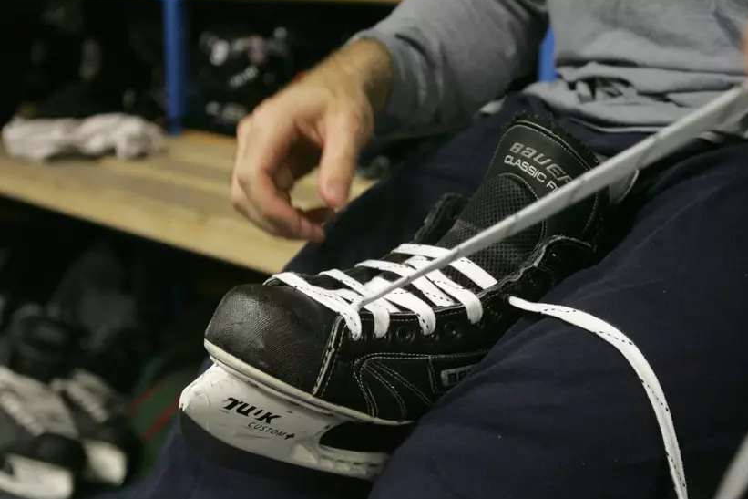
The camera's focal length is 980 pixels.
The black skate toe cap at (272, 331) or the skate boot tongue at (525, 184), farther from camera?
skate boot tongue

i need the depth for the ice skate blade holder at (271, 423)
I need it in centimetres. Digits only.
76.1

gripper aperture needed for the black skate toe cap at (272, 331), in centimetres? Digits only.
8.3

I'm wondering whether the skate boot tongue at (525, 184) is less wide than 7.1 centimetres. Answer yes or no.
No

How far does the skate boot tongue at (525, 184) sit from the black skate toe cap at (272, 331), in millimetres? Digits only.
262

